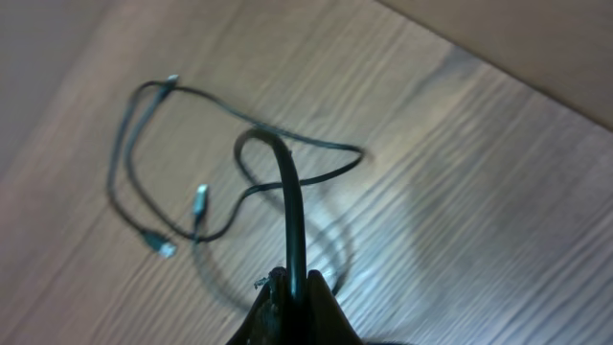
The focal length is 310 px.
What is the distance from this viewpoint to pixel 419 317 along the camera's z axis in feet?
0.826

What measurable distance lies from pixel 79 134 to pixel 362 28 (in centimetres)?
35.5

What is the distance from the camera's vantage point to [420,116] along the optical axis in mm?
266

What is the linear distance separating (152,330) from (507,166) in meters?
0.371

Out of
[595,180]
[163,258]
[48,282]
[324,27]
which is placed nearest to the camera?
[595,180]

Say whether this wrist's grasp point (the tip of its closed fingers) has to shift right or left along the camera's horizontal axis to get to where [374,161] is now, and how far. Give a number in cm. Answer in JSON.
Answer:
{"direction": "right", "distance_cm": 6.3}

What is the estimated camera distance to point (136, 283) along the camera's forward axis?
335mm

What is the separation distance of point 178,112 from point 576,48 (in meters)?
0.362

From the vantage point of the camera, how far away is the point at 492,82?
0.251 metres

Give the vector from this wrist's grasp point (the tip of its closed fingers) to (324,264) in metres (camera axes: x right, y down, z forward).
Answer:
(0.018, 0.049, 0.184)

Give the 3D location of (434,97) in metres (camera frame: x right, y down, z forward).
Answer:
(0.111, -0.063, 0.264)

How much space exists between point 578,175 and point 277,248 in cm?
24.8

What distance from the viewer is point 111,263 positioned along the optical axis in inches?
13.70

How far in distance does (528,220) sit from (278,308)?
0.802 feet

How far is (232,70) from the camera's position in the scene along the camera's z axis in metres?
0.325

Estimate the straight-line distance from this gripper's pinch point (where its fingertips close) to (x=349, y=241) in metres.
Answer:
0.186

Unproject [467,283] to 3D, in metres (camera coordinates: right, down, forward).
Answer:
(0.129, 0.089, 0.244)

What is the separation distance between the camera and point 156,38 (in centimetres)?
35.9

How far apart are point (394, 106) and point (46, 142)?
429 mm

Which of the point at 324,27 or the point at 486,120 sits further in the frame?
the point at 324,27

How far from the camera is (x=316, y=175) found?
0.288 m

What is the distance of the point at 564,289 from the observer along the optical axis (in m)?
0.225

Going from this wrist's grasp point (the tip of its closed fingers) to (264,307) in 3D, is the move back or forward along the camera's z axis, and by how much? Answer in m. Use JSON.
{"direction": "back", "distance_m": 0.026}

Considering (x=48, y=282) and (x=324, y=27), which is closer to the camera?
(x=324, y=27)

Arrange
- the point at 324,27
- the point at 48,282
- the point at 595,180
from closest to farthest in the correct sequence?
the point at 595,180, the point at 324,27, the point at 48,282

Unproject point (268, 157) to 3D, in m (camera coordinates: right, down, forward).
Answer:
(-0.034, -0.013, 0.303)

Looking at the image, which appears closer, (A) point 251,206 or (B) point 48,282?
(A) point 251,206
